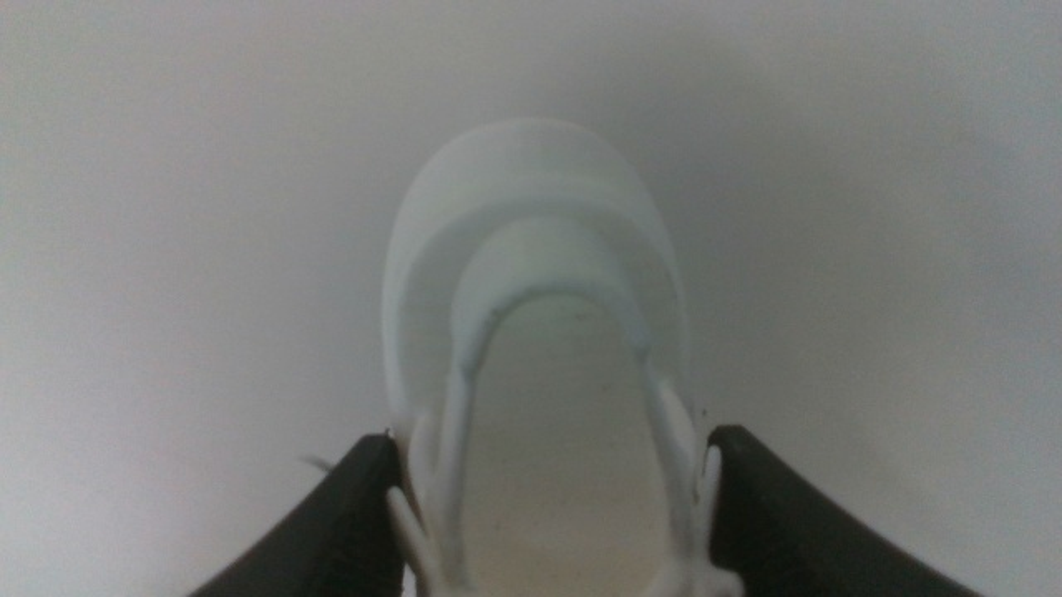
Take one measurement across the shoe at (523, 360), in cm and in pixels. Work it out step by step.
Physical span ≈ 6.5 cm
Endpoints: (385, 366), (684, 355)
Apparent span = √((684 - 385)² + (366 - 355)²) = 299 px
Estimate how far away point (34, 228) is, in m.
0.150
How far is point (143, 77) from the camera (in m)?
0.142
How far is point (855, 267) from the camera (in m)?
0.166
